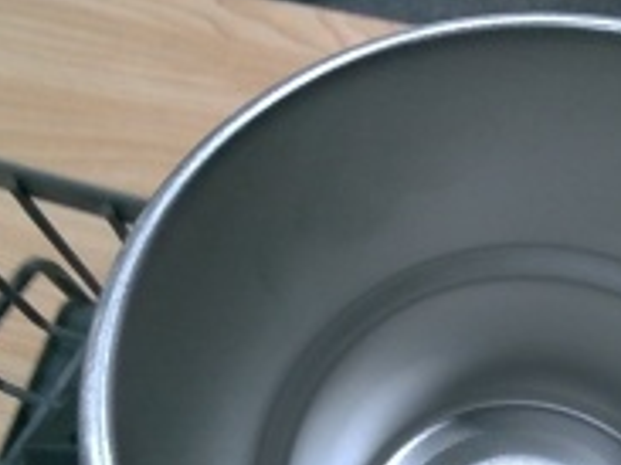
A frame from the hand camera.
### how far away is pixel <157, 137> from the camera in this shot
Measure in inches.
14 in

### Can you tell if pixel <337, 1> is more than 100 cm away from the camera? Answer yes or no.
Yes

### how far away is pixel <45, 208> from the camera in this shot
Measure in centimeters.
33 cm

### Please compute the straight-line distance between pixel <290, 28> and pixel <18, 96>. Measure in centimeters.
13 cm

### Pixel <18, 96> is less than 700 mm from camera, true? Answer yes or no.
Yes

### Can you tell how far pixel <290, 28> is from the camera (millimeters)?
376 mm

